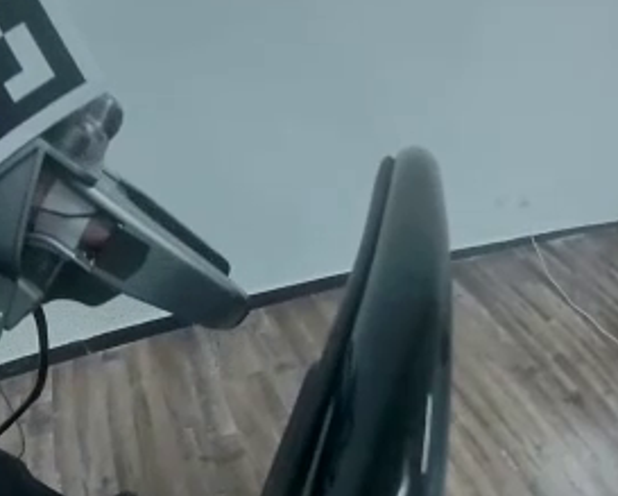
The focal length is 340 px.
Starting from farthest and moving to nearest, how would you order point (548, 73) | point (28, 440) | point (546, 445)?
point (548, 73), point (546, 445), point (28, 440)

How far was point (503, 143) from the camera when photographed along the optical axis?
55.98 inches

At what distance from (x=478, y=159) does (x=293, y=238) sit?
87.4 cm

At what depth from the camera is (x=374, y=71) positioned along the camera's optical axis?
1.00 metres

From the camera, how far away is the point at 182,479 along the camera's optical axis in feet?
2.53

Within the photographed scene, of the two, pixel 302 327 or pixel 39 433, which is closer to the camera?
pixel 39 433

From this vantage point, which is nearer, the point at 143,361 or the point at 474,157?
the point at 143,361

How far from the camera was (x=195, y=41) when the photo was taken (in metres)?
0.77

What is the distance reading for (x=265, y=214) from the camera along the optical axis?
112.2cm

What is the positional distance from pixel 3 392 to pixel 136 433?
513 millimetres

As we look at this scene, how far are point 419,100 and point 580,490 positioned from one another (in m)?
1.46

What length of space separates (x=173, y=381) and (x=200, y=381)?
9.2 cm

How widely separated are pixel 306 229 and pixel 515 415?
1.03 m

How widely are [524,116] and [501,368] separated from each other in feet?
3.56

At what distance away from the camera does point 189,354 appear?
1108mm

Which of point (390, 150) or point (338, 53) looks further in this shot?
point (390, 150)

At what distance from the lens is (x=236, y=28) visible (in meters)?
0.79

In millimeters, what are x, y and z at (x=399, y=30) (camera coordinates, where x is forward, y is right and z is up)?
(953, 256, 644)

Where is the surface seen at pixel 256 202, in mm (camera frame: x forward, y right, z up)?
(1089, -162, 145)

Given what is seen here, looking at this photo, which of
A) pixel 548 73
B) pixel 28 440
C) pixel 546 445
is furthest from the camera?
pixel 548 73

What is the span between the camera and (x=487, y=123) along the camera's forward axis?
1.31 metres

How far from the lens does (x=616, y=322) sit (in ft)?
5.15

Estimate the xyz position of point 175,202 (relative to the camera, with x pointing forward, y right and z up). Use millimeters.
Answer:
(963, -379, 139)
